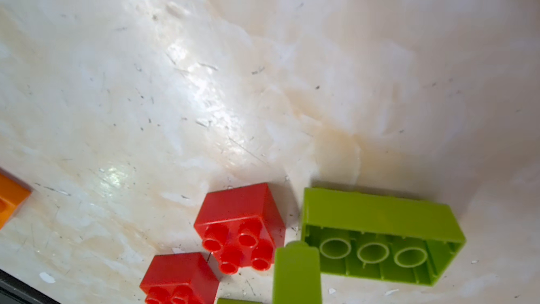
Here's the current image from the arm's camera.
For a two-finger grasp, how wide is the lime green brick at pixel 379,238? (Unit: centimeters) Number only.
3.6
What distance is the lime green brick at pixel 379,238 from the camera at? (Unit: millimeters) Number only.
112
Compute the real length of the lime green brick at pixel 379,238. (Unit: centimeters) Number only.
6.3
